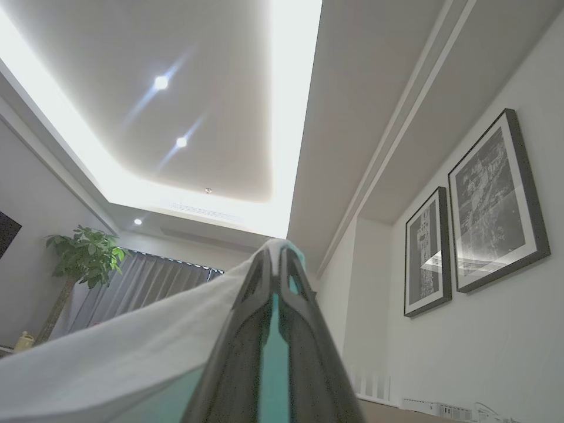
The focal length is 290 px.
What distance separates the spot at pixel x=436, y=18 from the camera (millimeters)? That's 1298 mm.
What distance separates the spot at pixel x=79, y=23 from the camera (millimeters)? That's 1932 mm.
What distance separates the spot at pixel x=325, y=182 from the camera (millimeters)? That's 2403 mm.
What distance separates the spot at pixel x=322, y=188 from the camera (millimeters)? That's 2477 mm.
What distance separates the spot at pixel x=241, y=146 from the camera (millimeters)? That's 2582 mm.
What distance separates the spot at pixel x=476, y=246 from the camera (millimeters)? That's 1123 mm.
